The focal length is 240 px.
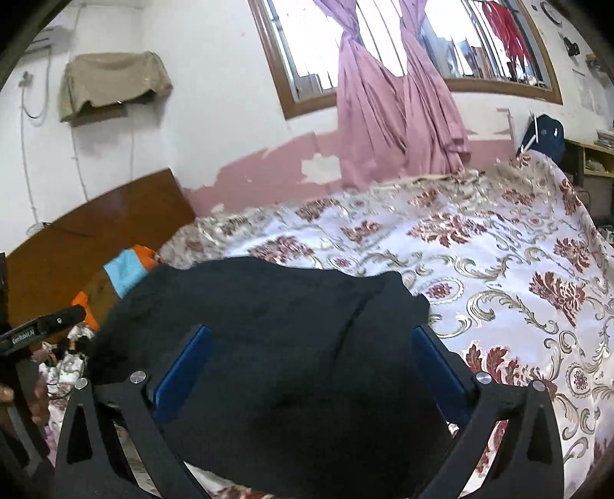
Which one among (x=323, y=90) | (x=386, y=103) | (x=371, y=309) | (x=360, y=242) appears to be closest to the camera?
(x=371, y=309)

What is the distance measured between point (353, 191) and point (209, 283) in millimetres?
789

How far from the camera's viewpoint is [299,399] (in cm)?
18.2

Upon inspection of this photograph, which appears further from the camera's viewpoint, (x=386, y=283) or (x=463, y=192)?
(x=463, y=192)

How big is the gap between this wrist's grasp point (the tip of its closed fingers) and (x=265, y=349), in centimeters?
11.7

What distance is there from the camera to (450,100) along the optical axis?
0.782 metres

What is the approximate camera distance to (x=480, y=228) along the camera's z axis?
0.430m

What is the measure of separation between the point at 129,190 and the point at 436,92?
169.2cm

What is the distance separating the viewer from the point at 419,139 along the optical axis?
923mm

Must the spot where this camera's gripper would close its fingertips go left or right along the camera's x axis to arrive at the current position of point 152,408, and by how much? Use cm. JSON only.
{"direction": "left", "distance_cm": 5.4}

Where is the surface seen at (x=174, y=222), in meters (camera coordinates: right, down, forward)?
(-0.855, -0.232, 1.323)

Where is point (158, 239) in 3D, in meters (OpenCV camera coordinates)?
(-0.874, -0.113, 1.168)

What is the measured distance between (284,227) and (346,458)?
0.830m

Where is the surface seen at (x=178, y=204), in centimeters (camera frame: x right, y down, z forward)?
(-87.5, -36.6, 138.0)

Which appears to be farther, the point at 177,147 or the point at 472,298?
the point at 177,147

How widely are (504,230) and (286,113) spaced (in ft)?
3.727

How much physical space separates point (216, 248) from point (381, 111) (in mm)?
1007

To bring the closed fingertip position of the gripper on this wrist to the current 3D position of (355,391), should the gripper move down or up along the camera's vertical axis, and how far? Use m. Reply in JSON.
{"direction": "down", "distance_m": 0.082}

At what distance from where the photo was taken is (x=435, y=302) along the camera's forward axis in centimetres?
32.3

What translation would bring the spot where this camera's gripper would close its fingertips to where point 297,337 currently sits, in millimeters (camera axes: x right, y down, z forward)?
(-13, 44, 106)

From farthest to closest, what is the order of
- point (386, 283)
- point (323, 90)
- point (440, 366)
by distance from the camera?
point (323, 90)
point (386, 283)
point (440, 366)

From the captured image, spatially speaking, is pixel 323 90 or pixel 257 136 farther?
pixel 257 136

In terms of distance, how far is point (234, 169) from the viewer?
4.347 feet

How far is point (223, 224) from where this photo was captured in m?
1.186

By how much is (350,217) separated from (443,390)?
2.598 ft

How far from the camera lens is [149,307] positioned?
29.0cm

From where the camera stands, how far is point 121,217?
0.952 meters
